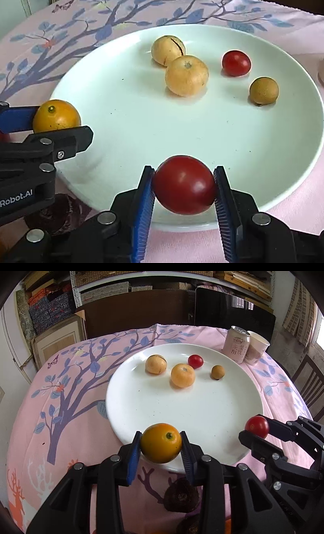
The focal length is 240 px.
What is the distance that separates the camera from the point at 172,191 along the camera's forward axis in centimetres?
10.2

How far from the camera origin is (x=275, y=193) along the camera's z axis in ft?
0.44

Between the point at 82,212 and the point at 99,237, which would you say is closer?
the point at 99,237

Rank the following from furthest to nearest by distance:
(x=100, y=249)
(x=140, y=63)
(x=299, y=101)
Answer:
(x=140, y=63)
(x=299, y=101)
(x=100, y=249)

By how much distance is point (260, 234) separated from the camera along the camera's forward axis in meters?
0.07

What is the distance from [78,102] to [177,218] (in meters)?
0.16

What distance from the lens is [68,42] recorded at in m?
0.36

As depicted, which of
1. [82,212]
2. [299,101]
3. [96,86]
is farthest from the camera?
[96,86]

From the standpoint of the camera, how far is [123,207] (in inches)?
3.49

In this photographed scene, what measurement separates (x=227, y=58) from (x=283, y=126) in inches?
3.78

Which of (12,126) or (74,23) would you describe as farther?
(74,23)

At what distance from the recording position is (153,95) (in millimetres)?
247

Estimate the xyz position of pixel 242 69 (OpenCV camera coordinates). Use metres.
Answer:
(0.085, -0.065, 0.239)

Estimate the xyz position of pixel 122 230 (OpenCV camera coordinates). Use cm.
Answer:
(-1.4, 3.4, 7.7)

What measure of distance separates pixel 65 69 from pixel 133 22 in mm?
153

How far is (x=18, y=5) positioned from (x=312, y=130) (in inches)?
58.67

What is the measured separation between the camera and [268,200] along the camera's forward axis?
131mm

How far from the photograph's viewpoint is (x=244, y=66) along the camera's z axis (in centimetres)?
23.7

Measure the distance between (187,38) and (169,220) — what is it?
0.746 ft

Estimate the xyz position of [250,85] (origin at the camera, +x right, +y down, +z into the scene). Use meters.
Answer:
(0.086, -0.044, 0.220)

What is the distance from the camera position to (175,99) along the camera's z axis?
0.24 meters

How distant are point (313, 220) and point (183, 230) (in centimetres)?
10.2

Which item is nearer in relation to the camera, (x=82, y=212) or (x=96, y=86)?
(x=82, y=212)
